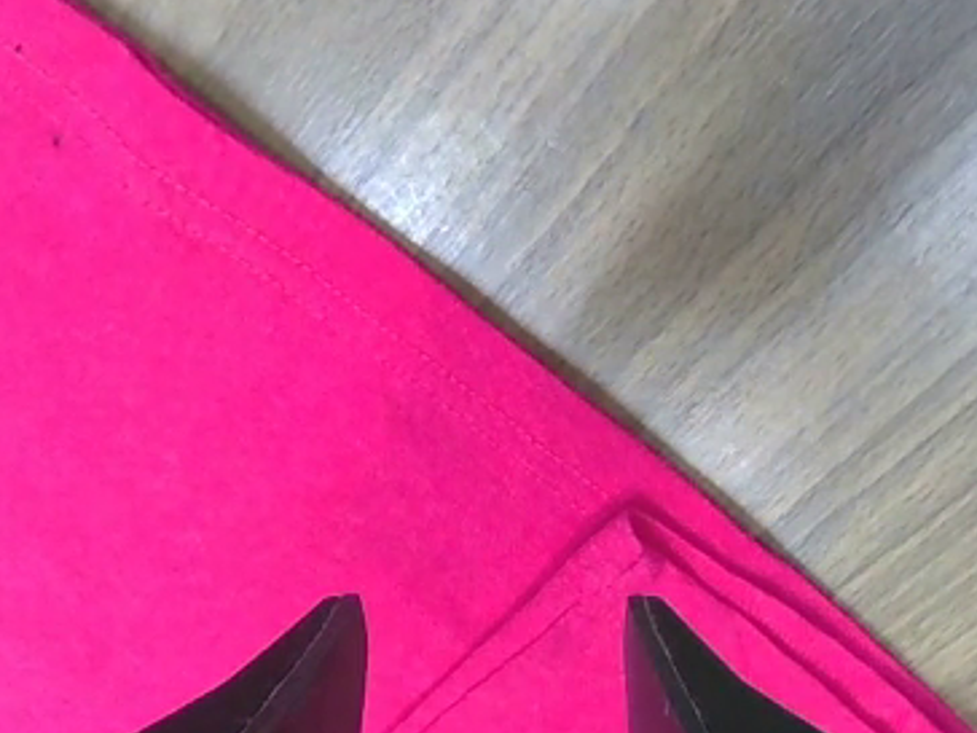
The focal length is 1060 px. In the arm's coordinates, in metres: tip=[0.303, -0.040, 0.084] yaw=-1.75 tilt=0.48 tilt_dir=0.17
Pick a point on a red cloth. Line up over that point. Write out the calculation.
Red cloth: at (52, 396)
Going straight down, the gripper lands at: (564, 441)
Error right in the picture ~ -0.112 m
Error up in the picture ~ 0.005 m
Picture right, in the arm's axes = (cos(yaw), sin(yaw)) = (cos(-1.75), sin(-1.75)) = (-0.178, -0.984)
Picture up, in the arm's axes = (-sin(yaw), cos(yaw)) = (0.984, -0.178)
Move = error right * picture right + error up * picture up = -0.112 * (-0.178, -0.984) + 0.005 * (0.984, -0.178) = (0.025, 0.109) m
Target = tip + move = (0.303, -0.040) + (0.025, 0.109) = (0.328, 0.069) m
Length of the move = sqrt(0.025**2 + 0.109**2) = 0.112 m
Lined up to begin with (within 0.02 m)? 0.112 >= 0.02, so no
